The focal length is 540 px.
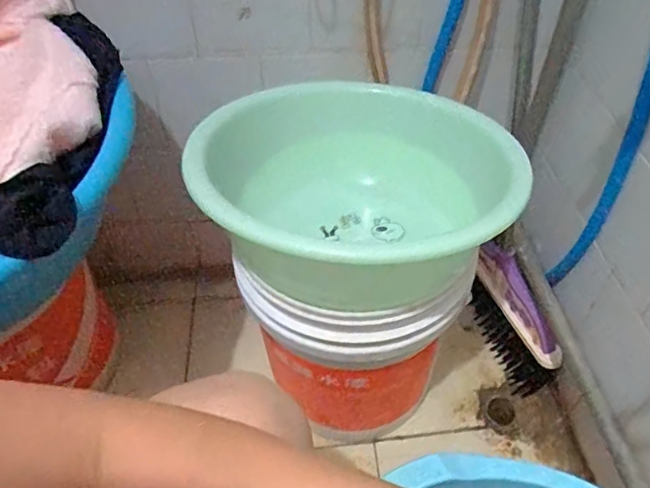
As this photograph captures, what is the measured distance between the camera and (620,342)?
2.190 ft

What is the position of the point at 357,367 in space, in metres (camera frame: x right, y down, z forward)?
(0.038, 0.143, 0.625)

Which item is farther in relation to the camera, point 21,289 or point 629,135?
point 629,135

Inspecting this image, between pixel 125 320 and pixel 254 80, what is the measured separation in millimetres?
498

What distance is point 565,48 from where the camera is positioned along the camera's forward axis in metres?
0.699

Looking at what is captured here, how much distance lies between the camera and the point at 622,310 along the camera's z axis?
663 millimetres

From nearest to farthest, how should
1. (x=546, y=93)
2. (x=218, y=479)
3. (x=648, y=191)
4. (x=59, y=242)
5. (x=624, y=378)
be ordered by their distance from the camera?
(x=218, y=479)
(x=59, y=242)
(x=648, y=191)
(x=624, y=378)
(x=546, y=93)

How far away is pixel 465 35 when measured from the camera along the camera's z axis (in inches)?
28.37

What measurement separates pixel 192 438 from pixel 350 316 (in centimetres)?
31.6

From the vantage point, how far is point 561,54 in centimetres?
70.7

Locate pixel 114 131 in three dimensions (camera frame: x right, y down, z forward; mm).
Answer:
(-198, -106, 525)

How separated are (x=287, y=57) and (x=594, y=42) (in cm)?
41.9

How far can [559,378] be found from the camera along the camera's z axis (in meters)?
0.864

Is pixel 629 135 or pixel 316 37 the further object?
pixel 316 37

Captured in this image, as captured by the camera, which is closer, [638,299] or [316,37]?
[638,299]

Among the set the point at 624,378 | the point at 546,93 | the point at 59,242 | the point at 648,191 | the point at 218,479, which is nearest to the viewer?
the point at 218,479

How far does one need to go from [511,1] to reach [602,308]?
1.403ft

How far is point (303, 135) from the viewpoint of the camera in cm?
69.8

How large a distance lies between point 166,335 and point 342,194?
1.605 ft

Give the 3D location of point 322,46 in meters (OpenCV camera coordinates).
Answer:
(-0.003, -0.274, 0.750)

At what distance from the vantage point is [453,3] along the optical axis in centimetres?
69.5

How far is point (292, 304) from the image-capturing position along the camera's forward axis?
1.854 ft

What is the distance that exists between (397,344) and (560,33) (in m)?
0.462
